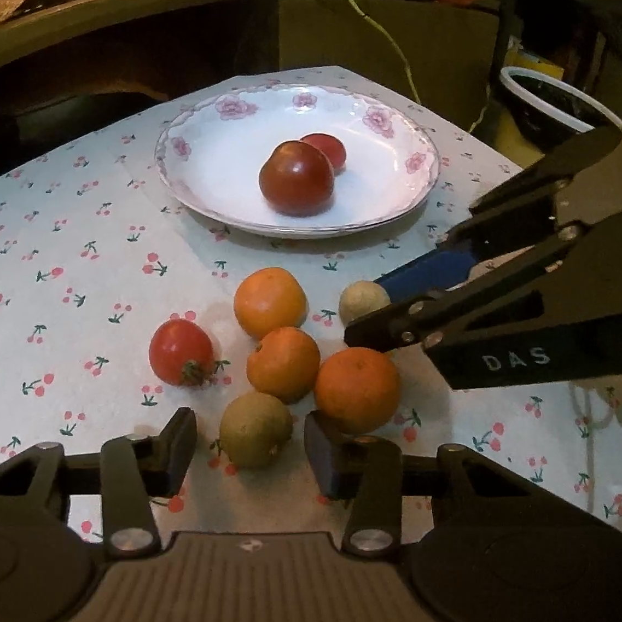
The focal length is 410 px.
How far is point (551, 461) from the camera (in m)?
0.144
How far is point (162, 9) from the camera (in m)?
0.272
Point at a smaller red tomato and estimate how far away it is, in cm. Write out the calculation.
Position in the image: (181, 353)
Endpoints: (181, 319), (181, 385)
Apparent size = 385 - 319 = 66 px
Physical size ~ 2.8 cm
Distance from the camera = focal length * physical size / apparent size = 410 * 2.8 / 66 = 17.4 cm
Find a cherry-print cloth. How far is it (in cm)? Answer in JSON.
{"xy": [15, 325], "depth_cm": 20.3}
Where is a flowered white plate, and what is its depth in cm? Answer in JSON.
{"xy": [212, 152], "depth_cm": 26.9}
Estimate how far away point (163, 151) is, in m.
0.239
